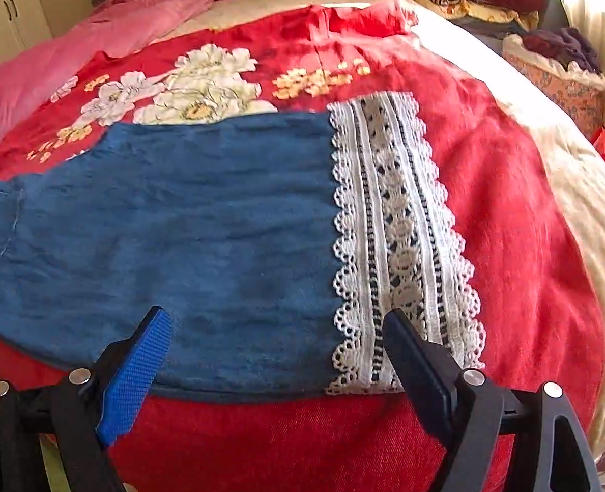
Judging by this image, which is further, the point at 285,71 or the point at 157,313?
the point at 285,71

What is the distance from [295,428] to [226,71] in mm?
412

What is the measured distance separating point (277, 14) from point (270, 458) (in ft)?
1.90

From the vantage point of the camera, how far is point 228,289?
6.28 inches

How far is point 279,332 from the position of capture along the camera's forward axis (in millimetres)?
144

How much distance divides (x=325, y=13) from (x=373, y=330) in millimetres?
505

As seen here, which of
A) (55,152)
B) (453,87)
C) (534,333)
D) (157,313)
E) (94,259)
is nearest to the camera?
(157,313)

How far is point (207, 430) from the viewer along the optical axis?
12.9 cm

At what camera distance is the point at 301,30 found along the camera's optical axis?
429mm

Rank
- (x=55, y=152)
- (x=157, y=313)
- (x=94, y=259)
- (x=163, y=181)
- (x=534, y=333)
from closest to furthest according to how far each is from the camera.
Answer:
1. (x=157, y=313)
2. (x=534, y=333)
3. (x=94, y=259)
4. (x=163, y=181)
5. (x=55, y=152)

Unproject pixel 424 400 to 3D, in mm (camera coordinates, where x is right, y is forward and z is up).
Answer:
(36, 77, -44)

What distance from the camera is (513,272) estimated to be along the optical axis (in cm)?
14.5

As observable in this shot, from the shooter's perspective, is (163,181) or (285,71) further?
(285,71)

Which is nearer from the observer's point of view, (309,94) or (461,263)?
(461,263)

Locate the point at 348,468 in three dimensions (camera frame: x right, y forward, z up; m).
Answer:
(0.022, 0.112, -0.099)

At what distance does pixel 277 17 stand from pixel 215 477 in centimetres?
58.9

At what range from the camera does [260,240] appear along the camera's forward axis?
0.573 ft

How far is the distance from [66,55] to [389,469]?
3.039 ft

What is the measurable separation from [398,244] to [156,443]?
163 millimetres

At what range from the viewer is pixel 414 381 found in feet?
0.28

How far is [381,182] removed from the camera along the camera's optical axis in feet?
0.59

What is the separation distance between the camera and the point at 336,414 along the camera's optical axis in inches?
5.04

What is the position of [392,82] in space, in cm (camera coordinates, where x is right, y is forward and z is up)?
(9.5, 27.7, 16.4)
